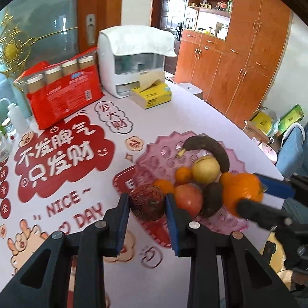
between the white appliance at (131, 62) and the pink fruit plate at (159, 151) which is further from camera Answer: The white appliance is further.
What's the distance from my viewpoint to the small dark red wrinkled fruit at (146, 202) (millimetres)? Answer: It's about 107 mm away.
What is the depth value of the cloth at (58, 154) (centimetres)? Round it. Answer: Maybe 36 cm.
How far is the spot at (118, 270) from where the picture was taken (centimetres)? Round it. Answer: 21 cm, roughly.
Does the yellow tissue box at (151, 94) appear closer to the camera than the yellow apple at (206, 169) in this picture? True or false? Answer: false
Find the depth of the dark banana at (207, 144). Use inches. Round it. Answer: 13 in.
